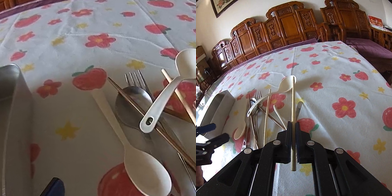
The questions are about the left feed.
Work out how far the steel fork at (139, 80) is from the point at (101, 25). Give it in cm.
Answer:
19.6 cm
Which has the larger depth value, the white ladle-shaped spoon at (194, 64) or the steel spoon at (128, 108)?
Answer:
the white ladle-shaped spoon
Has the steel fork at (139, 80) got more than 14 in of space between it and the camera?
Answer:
no
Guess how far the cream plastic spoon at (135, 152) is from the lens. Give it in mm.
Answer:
178 mm
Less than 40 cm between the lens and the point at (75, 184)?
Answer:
yes
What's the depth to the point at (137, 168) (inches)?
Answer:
6.3 in
